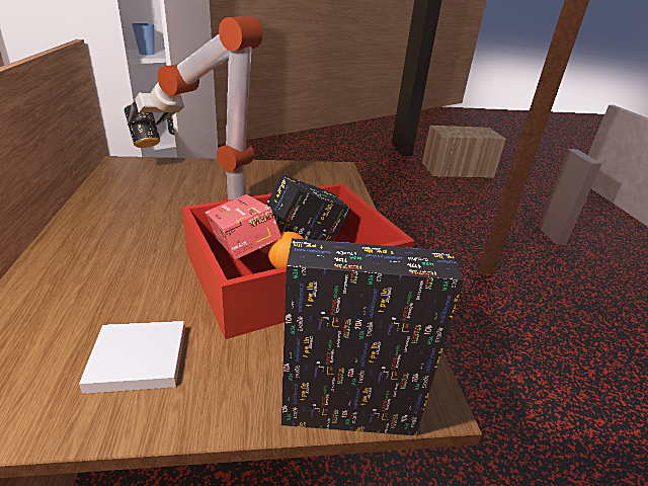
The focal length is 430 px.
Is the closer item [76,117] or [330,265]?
[330,265]

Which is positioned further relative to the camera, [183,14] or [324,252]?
[183,14]

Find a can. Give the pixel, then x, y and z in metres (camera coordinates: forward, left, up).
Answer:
[143,129], at (1.200, 0.505, 0.318)

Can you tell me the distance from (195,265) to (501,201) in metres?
1.586

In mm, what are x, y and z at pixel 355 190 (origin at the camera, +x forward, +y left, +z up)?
(1349, -100, 164)

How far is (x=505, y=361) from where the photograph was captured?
171.0cm

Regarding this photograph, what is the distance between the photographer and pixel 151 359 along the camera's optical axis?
0.688m

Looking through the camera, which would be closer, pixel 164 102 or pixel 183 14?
pixel 164 102

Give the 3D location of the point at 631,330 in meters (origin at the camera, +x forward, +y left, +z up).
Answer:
(1.930, -1.380, -0.393)

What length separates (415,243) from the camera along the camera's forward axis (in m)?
2.439

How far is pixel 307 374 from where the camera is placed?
572 mm

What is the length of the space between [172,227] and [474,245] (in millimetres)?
1863

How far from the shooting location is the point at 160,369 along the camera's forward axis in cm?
67.4

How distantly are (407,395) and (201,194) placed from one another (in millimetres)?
882

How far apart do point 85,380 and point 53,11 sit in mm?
1129

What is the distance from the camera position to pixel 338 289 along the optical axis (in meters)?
0.495

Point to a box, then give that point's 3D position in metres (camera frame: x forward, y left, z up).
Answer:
[243,225], at (0.809, 0.151, 0.033)

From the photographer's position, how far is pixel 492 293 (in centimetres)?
209.3

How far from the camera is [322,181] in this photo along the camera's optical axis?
4.561 feet
